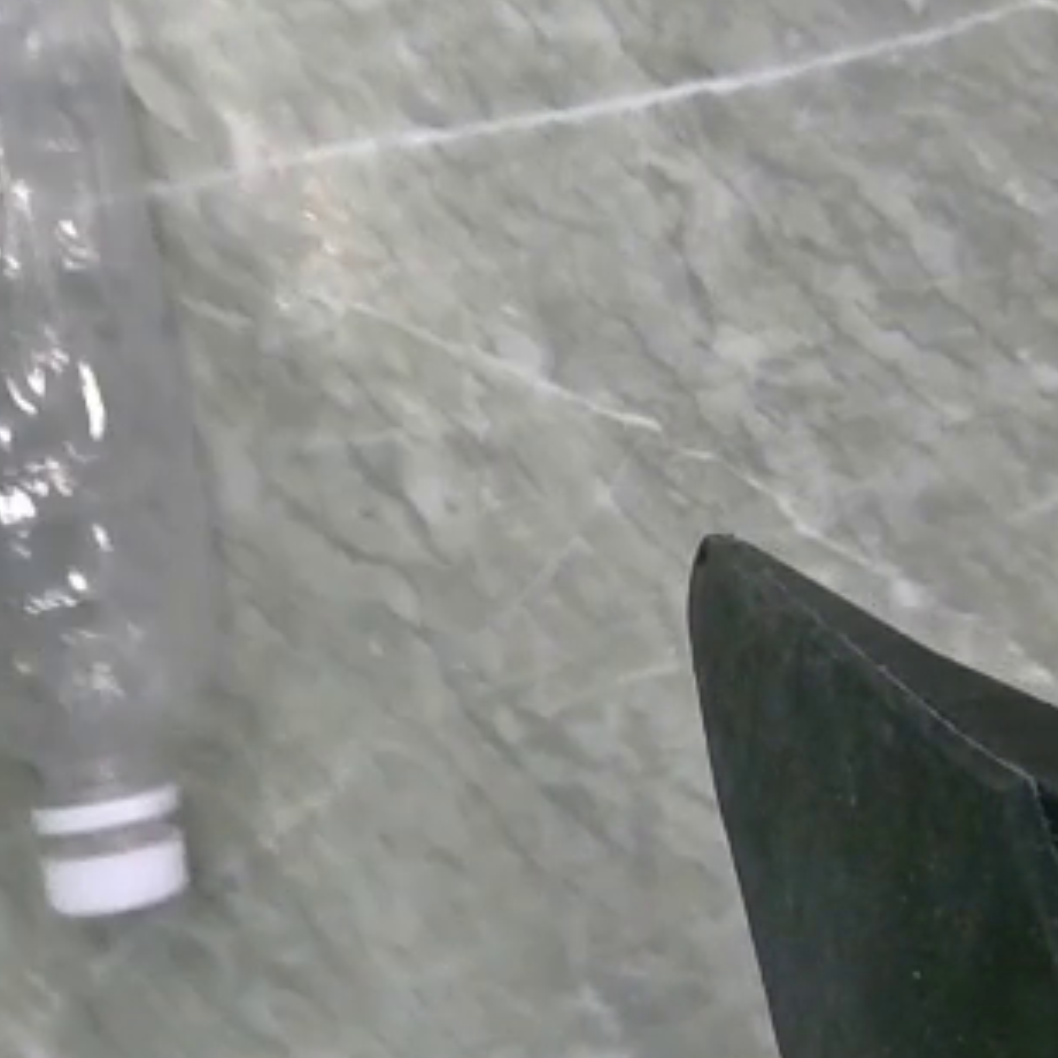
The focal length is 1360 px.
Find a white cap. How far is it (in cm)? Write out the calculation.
Pixel: (87, 887)
Opposite edges: (46, 892), (188, 865)
Size in pixels = √((188 − 46)² + (892 − 865)²) = 145 px
Physical size ≈ 3.1 cm
Depth = focal length × physical size ÷ size in pixels = 1360 × 3.1 ÷ 145 = 29.1 cm
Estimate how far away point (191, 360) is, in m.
0.341
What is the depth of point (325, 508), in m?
0.334
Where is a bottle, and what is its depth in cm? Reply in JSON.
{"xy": [56, 535], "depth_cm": 33.5}
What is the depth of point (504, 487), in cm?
33.4
